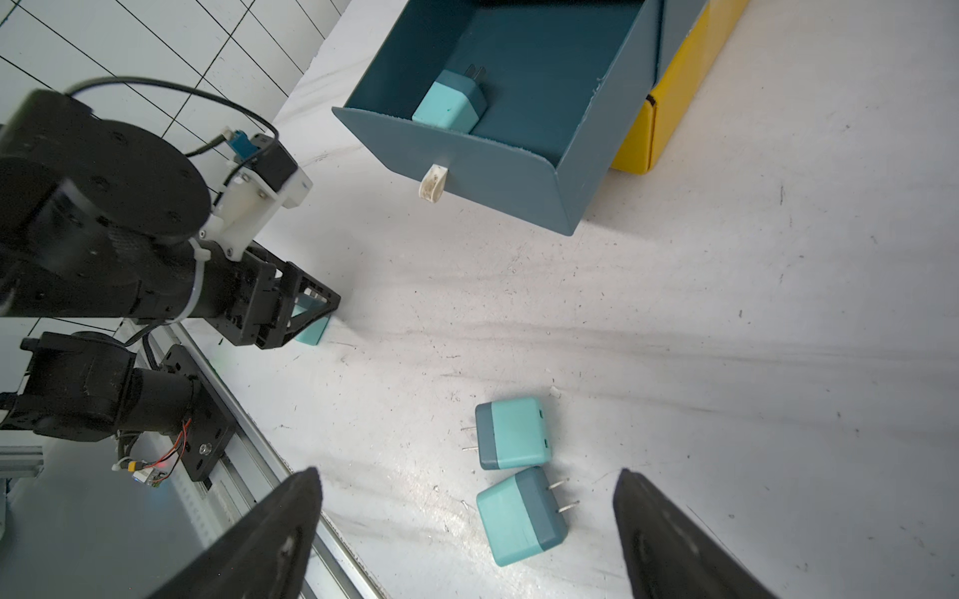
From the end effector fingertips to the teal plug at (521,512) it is 0.138 m.
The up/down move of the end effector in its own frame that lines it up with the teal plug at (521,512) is 0.115 m down.
